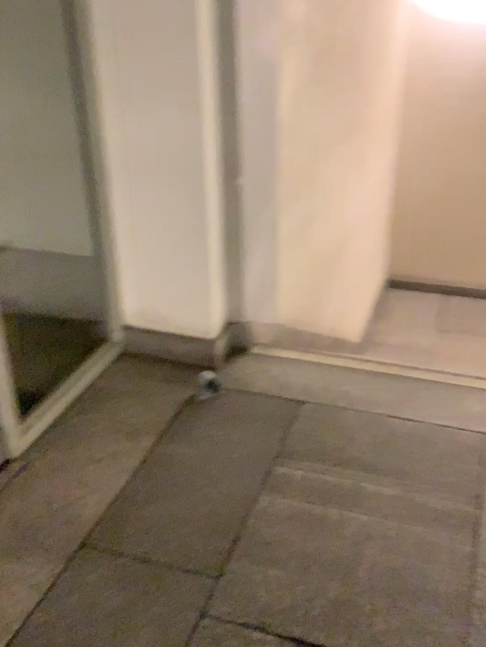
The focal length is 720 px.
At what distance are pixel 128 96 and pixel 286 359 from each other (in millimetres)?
1037

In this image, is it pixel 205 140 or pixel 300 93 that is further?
pixel 300 93

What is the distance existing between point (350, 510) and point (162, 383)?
852mm

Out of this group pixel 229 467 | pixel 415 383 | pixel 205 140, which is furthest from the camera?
pixel 415 383

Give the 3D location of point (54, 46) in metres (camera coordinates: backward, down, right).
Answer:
(-2.38, -0.93, -0.63)

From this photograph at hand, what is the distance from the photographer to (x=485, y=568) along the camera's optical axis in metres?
1.72

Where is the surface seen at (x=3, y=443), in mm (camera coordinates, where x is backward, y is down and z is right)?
(-2085, 342, -683)

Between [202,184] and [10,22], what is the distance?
84 cm

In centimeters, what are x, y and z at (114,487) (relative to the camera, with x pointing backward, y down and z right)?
(-200, 45, -35)

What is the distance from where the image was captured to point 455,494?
1.95 m

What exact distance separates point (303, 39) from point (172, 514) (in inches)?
66.1

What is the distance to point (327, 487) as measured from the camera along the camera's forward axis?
1981 millimetres

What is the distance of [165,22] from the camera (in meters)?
2.11

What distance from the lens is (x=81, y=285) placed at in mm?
2782

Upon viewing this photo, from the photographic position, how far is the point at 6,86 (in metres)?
2.45

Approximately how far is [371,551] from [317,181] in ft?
5.04

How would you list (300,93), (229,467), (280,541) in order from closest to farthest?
(280,541) < (229,467) < (300,93)

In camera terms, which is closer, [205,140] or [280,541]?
[280,541]

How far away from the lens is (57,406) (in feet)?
7.50

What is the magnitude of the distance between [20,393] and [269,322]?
1065mm

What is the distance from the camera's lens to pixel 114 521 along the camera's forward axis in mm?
1890

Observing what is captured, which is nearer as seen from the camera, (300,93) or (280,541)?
(280,541)

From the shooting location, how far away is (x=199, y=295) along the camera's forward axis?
2.52 metres
